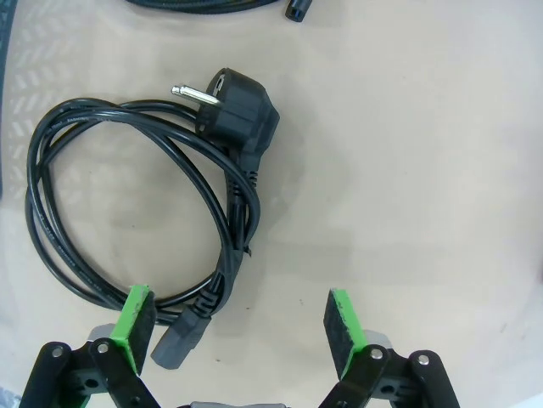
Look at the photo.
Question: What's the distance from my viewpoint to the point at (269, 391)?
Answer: 0.232 meters

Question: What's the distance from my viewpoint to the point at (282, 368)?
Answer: 0.224 meters

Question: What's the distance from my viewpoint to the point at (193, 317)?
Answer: 0.179 meters

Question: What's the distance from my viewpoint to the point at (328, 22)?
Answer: 0.154 meters

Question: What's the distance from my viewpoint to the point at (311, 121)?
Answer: 0.172 meters

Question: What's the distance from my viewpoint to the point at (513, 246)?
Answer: 0.196 meters

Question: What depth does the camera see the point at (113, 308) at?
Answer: 0.207 meters

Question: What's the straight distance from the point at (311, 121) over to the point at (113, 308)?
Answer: 0.196 meters

